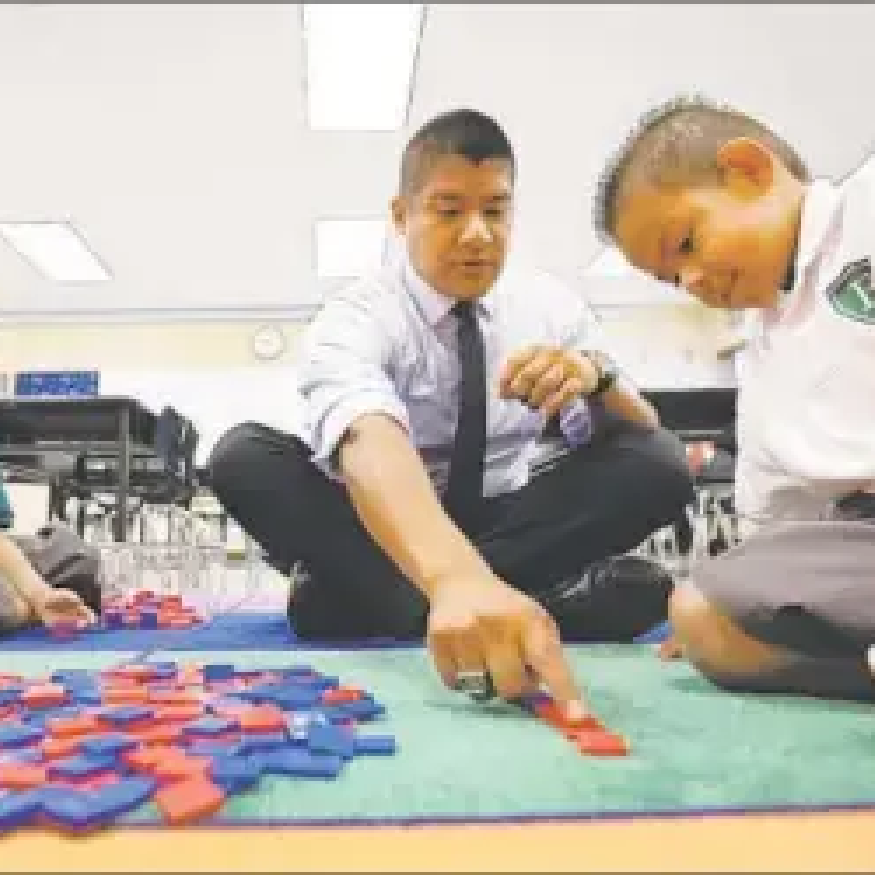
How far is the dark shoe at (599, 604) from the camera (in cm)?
169.4
